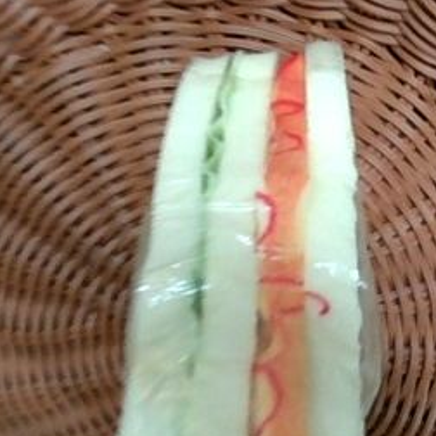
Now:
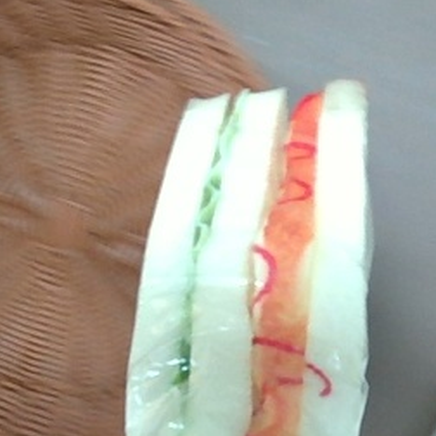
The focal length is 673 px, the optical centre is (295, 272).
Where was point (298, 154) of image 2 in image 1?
moved
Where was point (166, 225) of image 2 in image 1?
moved
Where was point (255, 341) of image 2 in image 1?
moved
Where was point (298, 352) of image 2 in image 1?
moved
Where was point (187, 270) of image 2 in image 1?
moved
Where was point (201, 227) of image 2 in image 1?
moved
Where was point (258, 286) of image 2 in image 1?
moved
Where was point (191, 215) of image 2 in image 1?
moved
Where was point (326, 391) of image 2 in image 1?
moved
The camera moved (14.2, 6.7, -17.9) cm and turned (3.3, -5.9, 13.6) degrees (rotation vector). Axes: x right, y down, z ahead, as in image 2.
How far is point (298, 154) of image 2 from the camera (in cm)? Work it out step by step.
In image 1: it moved, so can't triangulate
Depth by eye ≈ 16.1 cm
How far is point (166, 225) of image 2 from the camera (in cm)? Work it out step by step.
In image 1: it moved, so can't triangulate
Depth by eye ≈ 14.9 cm
